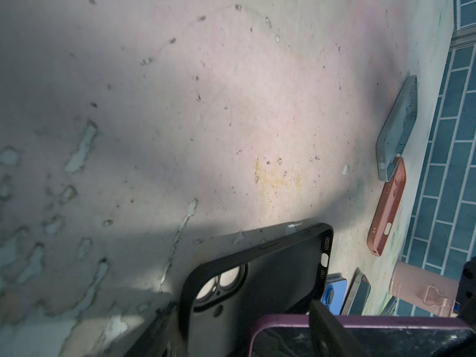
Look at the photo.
Query: What's the along-axis gap between the gripper tips and the black phone case near column 283, row 274? Answer in a sentence.
Result: Along where the gripper points, the separation between its tips and the black phone case near column 283, row 274 is 47 mm.
Query: For the black phone case near column 283, row 274, what's the left/right correction for the gripper? Answer in a sentence.
Result: The left/right gap between the gripper fingers and the black phone case near column 283, row 274 measures 32 mm right.
